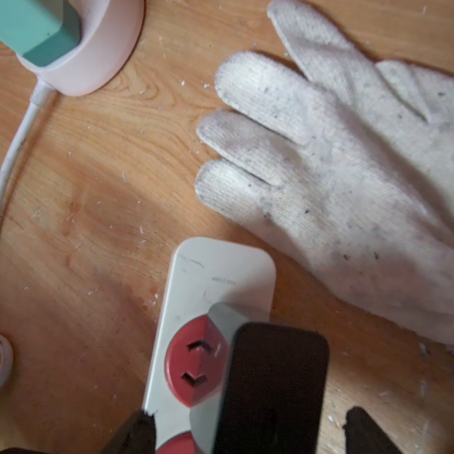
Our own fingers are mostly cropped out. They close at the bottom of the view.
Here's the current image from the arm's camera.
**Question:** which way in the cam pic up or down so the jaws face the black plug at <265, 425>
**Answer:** Direction: up.

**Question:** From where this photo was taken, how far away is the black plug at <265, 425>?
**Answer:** I'd say 2.9 inches.

